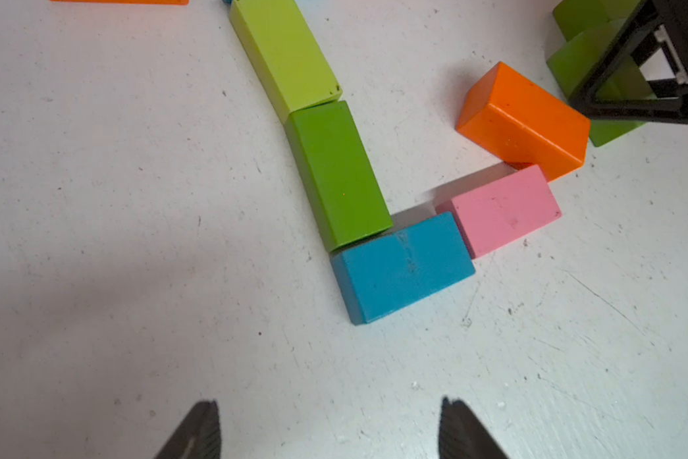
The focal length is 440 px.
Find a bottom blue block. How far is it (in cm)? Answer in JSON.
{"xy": [404, 267], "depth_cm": 18.9}
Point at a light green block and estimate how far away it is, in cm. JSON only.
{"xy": [282, 53], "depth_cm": 20.7}
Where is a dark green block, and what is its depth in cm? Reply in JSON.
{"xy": [338, 174], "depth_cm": 19.5}
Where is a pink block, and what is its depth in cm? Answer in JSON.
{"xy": [503, 207], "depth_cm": 21.5}
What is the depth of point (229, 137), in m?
0.200
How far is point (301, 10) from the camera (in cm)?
23.6
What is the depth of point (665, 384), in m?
0.230
